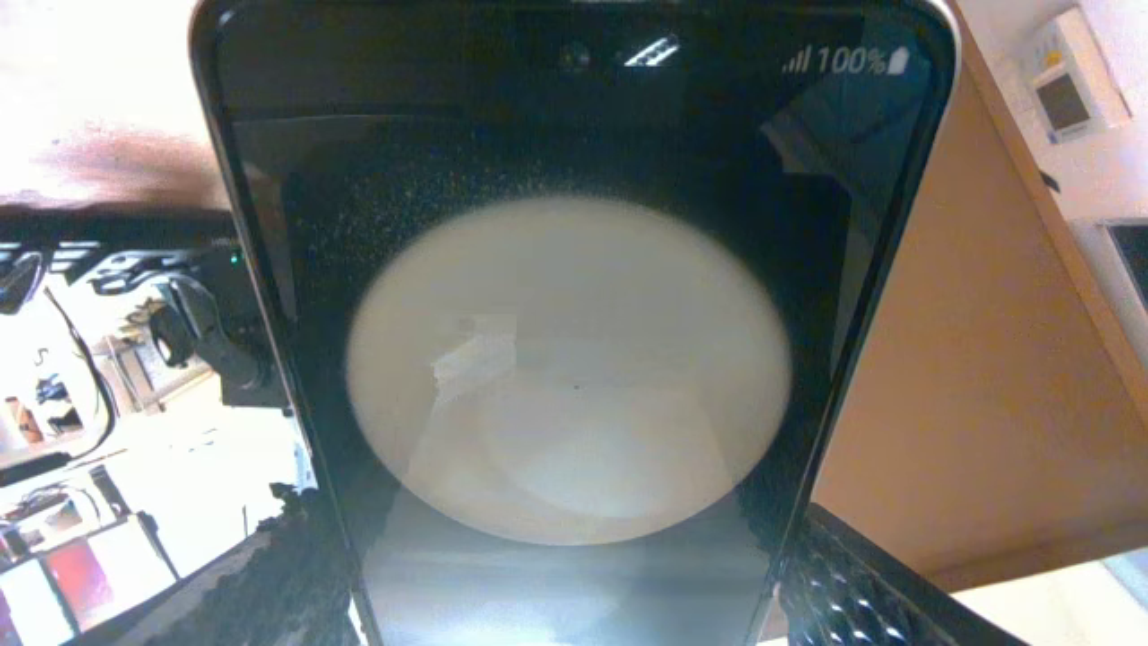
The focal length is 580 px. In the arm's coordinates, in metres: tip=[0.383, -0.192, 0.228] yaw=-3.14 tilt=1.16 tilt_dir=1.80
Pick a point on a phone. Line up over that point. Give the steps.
Phone: pixel (571, 194)
Going straight down, the gripper lands at: (569, 530)
Error right in the image ≈ 0.022 m
Error up in the image ≈ 0.034 m
Image right, in the arm's axes = (cos(yaw), sin(yaw)) = (cos(-3.14), sin(-3.14)) = (-1.000, -0.002)
Image up, in the arm's axes = (-sin(yaw), cos(yaw)) = (0.002, -1.000)
Move = error right * image right + error up * image up = 0.022 * (-1.000, -0.002) + 0.034 * (0.002, -1.000) = (-0.022, -0.034) m
Target = tip + move = (0.383, -0.192) + (-0.022, -0.034) = (0.361, -0.226) m
Distance to move = sqrt((-0.022)^2 + (-0.034)^2) = 0.040 m
Lined up to begin with (within 0.02 m)? 0.040 >= 0.02, so no
